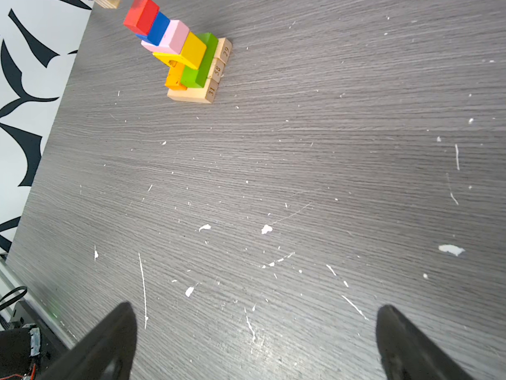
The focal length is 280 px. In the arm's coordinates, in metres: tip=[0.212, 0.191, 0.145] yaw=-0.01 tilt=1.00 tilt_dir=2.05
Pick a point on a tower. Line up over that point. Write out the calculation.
Tower: at (184, 54)
Where the gripper would land: (364, 294)
Error right in the picture ≈ -0.144 m
Error up in the picture ≈ 0.223 m
Picture right, in the arm's axes = (cos(yaw), sin(yaw)) = (cos(-0.01), sin(-0.01)) = (1.000, -0.010)
Picture up, in the arm's axes = (-sin(yaw), cos(yaw)) = (0.010, 1.000)
Move = error right * picture right + error up * picture up = -0.144 * (1.000, -0.010) + 0.223 * (0.010, 1.000) = (-0.142, 0.224) m
Goal = tip + move = (0.212, 0.191) + (-0.142, 0.224) = (0.070, 0.415) m
Length of the move = sqrt((-0.142)^2 + 0.224^2) = 0.265 m
Lined up already (within 0.02 m)? 0.265 >= 0.02, so no
